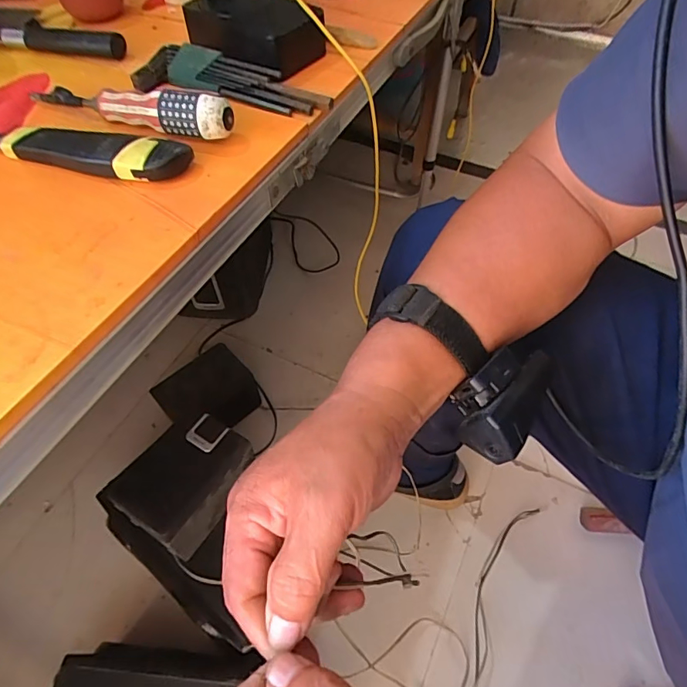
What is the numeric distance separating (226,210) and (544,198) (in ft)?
0.676

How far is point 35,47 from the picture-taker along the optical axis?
1.438 feet

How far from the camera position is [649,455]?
0.341 metres

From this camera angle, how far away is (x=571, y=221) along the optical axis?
0.272m

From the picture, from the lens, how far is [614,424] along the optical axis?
345 millimetres

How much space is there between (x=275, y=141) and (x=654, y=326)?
12.52 inches

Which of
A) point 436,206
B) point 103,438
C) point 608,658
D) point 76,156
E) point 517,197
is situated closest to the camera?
point 517,197

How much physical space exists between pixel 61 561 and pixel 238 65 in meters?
0.695

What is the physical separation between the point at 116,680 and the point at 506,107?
1.569 meters

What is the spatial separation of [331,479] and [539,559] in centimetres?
60.7

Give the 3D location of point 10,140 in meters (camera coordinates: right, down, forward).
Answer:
(-0.244, -0.148, 0.335)

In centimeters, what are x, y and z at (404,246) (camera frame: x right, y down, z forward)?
(5.4, -8.6, 40.8)

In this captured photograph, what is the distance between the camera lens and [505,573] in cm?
66.1

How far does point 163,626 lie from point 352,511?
568mm

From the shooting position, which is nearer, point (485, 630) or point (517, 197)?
point (517, 197)

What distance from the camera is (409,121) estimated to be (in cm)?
83.3

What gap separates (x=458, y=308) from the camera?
0.262 metres

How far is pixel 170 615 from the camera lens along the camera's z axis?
0.620 m

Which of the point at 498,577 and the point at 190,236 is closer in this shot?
the point at 190,236

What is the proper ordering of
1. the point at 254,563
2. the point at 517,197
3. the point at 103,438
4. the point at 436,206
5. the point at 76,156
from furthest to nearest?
1. the point at 103,438
2. the point at 436,206
3. the point at 76,156
4. the point at 517,197
5. the point at 254,563

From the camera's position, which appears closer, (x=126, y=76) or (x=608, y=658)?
(x=126, y=76)

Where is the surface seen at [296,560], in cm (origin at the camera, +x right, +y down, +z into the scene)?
(-2.0, 9.1, 19.1)

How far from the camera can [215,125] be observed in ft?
1.097
